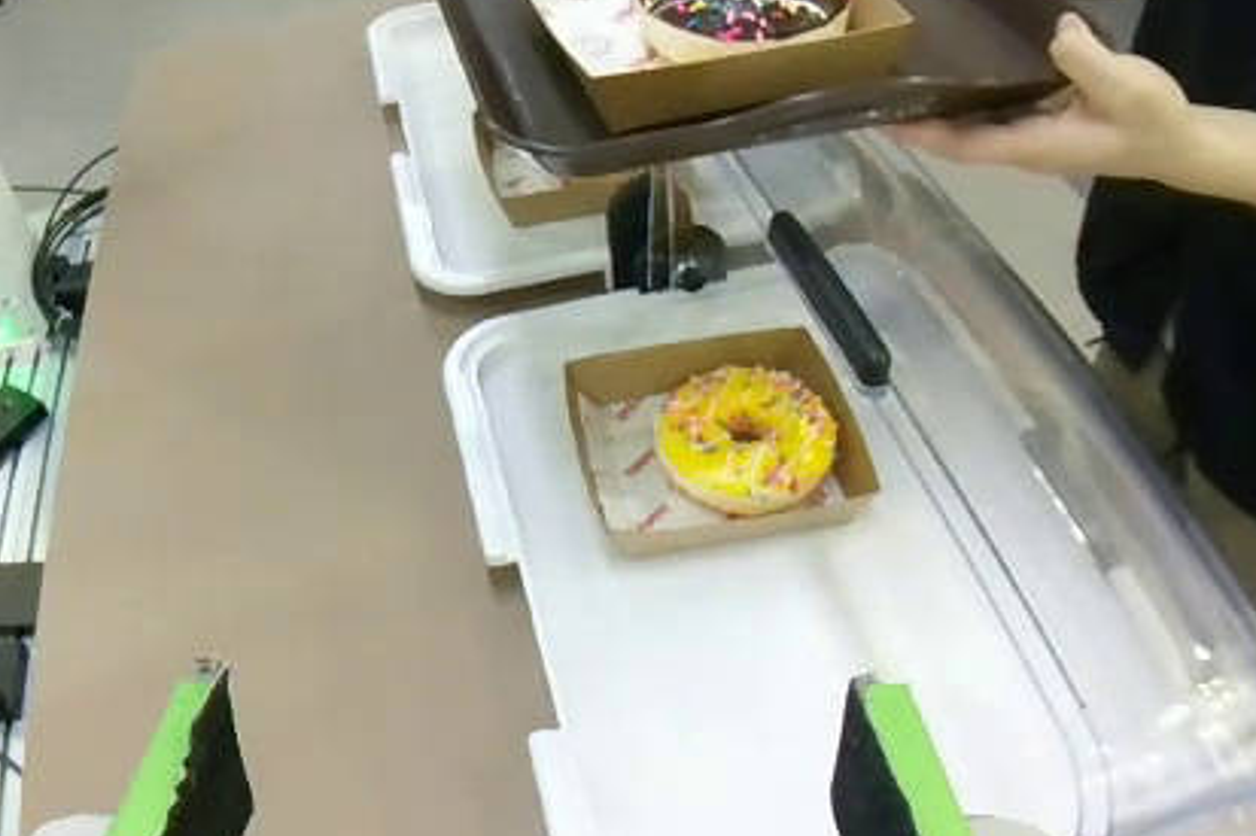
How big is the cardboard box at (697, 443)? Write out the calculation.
Actual span ≈ 14.9 cm
Edges: (583, 462), (856, 417)
Apparent span = √((856 − 583)² + (462 − 417)²) = 277 px
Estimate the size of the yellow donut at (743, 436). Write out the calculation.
Actual span ≈ 9.2 cm
Edges: (658, 442), (834, 442)
Apparent span = 834 − 658 = 176 px
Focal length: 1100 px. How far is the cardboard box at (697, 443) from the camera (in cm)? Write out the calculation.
Distance = focal length × actual span / apparent span = 1100 × 14.9 / 277 = 59.2 cm
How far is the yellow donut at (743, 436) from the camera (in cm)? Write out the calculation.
Distance = focal length × actual span / apparent span = 1100 × 9.2 / 176 = 57.5 cm
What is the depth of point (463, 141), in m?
0.853
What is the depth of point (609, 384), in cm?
62.2
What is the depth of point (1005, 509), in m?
0.321
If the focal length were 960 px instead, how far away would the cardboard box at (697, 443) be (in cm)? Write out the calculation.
Distance = focal length × actual span / apparent span = 960 × 14.9 / 277 = 51.6 cm
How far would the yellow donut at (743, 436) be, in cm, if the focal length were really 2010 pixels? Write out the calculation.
Distance = focal length × actual span / apparent span = 2010 × 9.2 / 176 = 105.1 cm
